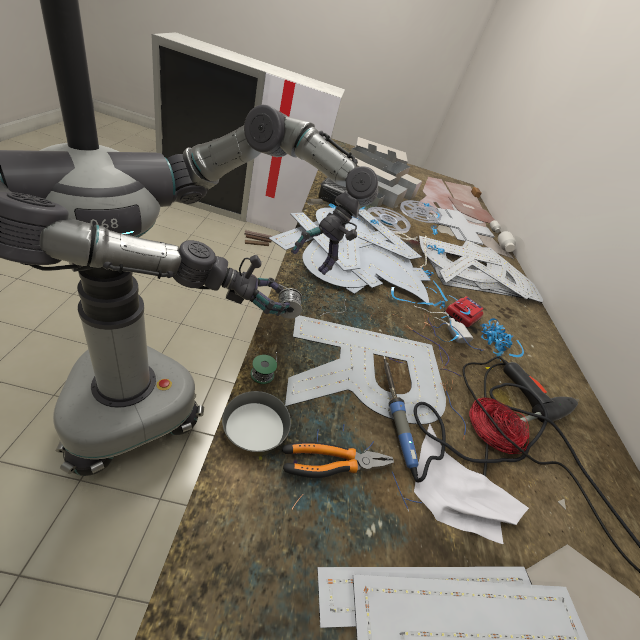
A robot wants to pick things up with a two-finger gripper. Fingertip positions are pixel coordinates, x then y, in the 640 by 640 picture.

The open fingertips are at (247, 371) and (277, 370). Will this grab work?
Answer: Yes

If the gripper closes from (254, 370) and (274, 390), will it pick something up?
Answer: No

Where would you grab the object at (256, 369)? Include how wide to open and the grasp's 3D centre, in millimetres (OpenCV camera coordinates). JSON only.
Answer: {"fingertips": [[246, 368], [279, 375]], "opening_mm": 65, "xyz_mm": [-109, 100, 687]}

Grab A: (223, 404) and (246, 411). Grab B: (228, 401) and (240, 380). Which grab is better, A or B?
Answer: A

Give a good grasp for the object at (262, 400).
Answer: [[259, 413], [269, 391]]

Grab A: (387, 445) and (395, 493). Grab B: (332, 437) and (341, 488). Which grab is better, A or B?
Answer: B

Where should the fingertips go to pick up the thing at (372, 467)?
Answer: [[336, 442], [343, 480]]

